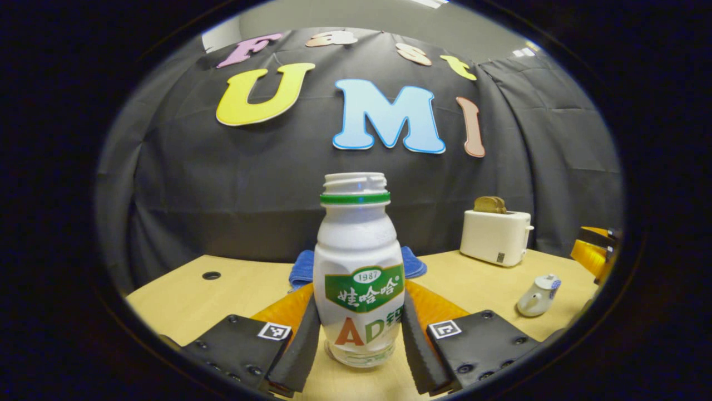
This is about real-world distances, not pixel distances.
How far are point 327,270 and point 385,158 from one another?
0.424 m

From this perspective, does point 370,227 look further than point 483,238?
No

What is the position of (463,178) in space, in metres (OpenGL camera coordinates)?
(0.348, 0.093, -0.499)

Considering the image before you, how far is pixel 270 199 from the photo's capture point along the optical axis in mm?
420

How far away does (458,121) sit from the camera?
48.0cm

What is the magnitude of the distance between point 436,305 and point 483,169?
61.8 centimetres

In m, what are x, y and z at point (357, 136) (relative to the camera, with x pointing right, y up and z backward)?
(0.004, 0.202, -0.442)

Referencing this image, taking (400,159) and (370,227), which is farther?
(400,159)

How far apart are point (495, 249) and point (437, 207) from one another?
0.226 metres

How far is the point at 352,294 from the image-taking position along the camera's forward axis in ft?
0.264

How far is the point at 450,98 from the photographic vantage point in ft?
1.575

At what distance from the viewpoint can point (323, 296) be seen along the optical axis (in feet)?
0.294

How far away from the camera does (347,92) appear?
433 millimetres

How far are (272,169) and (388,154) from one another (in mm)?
312

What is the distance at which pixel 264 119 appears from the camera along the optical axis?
397 mm

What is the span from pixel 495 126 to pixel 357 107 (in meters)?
0.595

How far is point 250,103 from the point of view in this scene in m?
0.388

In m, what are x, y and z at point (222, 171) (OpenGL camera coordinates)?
(-0.380, 0.103, -0.394)

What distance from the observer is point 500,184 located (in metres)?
0.519

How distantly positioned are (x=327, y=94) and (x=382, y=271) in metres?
0.539
